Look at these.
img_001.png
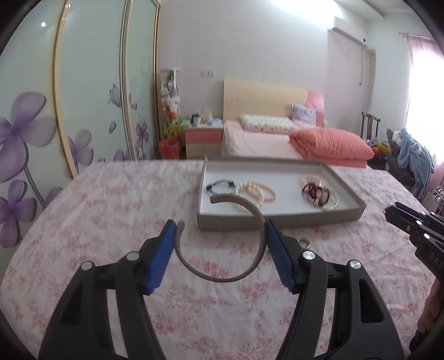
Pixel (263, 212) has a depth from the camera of 290 mm.
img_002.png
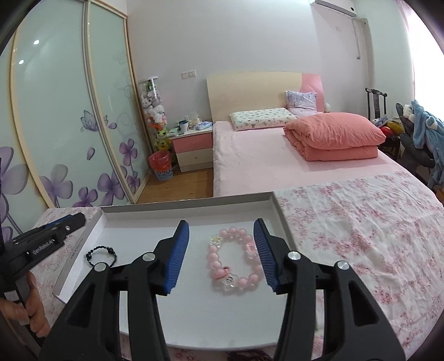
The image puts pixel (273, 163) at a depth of 1020 mm.
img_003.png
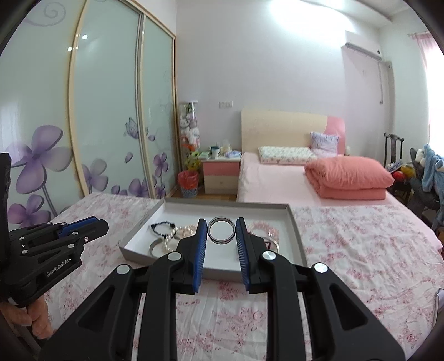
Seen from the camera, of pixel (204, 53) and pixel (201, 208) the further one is pixel (204, 53).
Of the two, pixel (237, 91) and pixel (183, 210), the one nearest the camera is pixel (183, 210).
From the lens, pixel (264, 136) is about 2103 mm away.
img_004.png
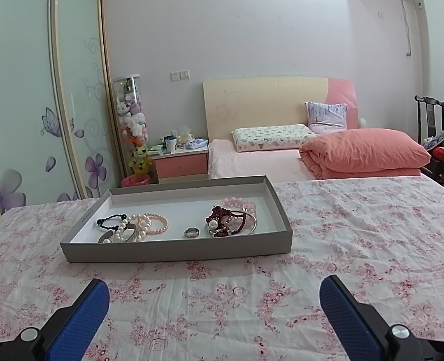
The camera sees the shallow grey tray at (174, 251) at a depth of 305 mm.
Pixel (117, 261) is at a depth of 313 mm.
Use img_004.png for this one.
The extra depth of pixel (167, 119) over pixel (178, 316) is 2092 mm.
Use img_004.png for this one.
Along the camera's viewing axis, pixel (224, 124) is 2275 mm out.
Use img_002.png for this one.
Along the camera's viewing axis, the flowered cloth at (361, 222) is 201 mm out.
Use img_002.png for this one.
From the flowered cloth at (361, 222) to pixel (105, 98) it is 1808 mm.
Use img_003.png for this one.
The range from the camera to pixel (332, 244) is 285 mm.
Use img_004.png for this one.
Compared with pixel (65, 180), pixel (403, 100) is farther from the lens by 859 mm.
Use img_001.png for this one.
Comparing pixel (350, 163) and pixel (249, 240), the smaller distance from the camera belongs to pixel (249, 240).
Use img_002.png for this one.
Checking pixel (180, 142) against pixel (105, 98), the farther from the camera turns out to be pixel (180, 142).
